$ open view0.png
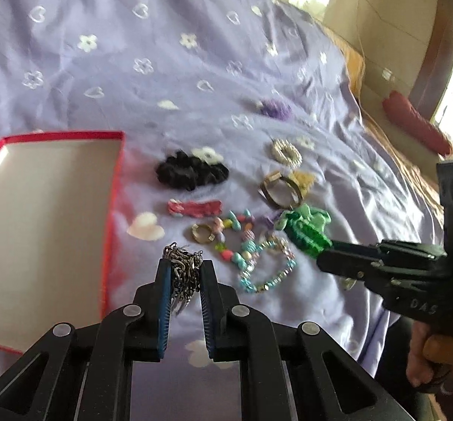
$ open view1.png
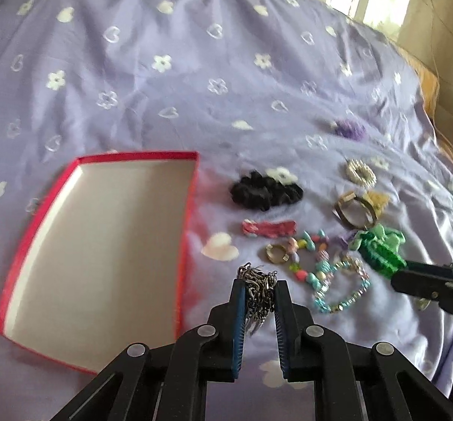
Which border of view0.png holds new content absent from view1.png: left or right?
right
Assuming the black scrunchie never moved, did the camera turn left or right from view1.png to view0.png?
right
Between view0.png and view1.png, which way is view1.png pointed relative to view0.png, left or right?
left
